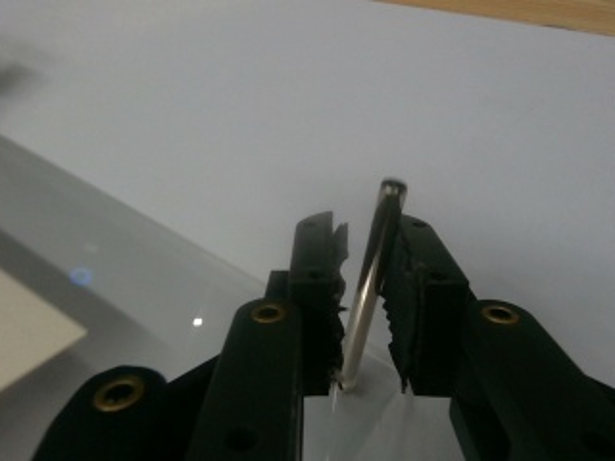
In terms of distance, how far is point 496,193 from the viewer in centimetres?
16.0

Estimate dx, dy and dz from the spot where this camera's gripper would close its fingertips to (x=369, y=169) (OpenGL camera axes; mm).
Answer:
(15, 33, -69)

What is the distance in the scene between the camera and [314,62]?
9.16 inches

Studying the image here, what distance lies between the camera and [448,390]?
7.7 centimetres

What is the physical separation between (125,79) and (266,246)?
0.565 feet

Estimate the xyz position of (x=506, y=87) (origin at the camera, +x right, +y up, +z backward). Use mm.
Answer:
(92, 66, -190)

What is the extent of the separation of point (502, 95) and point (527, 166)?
0.043m

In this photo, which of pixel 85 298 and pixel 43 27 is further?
pixel 43 27

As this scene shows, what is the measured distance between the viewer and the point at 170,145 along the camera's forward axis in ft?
0.727

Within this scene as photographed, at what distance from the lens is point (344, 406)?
12.8cm

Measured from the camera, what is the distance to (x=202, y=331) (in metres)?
0.157

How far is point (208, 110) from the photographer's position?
0.755 feet

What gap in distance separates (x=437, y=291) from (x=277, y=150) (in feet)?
0.462

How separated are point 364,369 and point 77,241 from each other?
149 mm

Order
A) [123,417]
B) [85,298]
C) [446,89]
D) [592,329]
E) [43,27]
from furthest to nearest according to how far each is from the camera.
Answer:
1. [43,27]
2. [446,89]
3. [85,298]
4. [592,329]
5. [123,417]

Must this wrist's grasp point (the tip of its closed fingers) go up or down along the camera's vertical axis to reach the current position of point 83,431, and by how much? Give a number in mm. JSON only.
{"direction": "down", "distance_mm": 19}

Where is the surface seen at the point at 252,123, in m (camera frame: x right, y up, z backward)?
(-0.028, 0.055, -0.215)

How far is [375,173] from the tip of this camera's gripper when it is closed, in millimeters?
76

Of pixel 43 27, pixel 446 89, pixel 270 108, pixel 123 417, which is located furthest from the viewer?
pixel 43 27

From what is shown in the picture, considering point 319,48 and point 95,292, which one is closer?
point 95,292

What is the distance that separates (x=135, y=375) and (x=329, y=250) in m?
0.044

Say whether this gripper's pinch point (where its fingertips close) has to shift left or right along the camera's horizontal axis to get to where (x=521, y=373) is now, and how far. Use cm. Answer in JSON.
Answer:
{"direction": "right", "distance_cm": 1.9}

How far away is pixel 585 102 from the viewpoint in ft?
0.572

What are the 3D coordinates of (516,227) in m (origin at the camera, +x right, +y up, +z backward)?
(0.076, 0.001, -0.151)

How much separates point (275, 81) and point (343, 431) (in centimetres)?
18.0

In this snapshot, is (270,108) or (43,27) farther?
(43,27)

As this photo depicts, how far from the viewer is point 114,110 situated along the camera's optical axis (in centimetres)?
25.2
